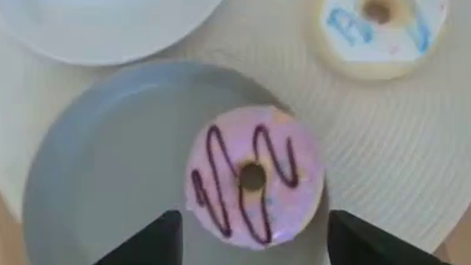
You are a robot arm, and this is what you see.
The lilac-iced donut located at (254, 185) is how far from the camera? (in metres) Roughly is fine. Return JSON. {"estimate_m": 0.18}
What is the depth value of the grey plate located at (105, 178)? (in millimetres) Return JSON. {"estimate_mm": 264}
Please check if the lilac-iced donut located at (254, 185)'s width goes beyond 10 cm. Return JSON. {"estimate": false}
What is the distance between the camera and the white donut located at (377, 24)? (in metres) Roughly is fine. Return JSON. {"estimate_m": 0.24}
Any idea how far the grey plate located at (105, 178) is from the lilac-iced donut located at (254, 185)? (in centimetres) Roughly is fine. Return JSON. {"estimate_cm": 12}
